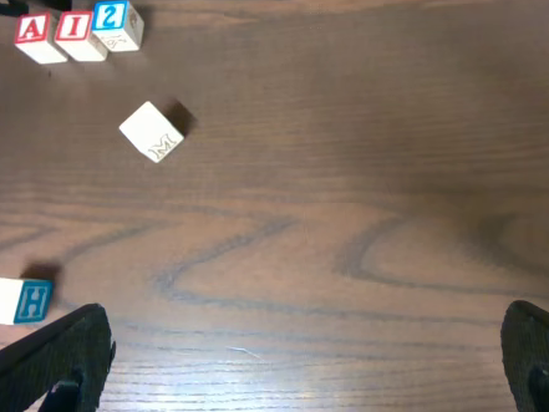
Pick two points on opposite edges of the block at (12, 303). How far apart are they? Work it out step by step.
Physical span ≈ 3.1 cm
Opposite edges: (11, 324), (14, 278)
Span in the image = √((14 - 11)² + (324 - 278)²) = 46 px
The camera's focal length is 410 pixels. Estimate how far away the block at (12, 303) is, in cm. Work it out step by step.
Distance from the camera = focal length · physical span / span in the image = 410 · 3.1 / 46 = 27.6 cm
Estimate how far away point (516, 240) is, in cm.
28.2
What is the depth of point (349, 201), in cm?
30.3
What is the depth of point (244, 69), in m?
0.344
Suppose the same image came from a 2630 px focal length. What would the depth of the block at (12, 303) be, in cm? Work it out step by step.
Distance from the camera = focal length · physical span / span in the image = 2630 · 3.1 / 46 = 177.2 cm
